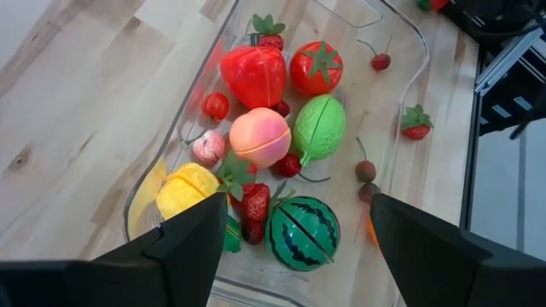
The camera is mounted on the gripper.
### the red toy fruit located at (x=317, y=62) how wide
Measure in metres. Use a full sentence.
For the red toy fruit located at (x=317, y=62), the width is 0.052 metres.

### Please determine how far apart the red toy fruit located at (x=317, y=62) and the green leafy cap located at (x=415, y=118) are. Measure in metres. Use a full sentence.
The 3D distance between the red toy fruit located at (x=317, y=62) and the green leafy cap located at (x=415, y=118) comes to 0.158 metres.

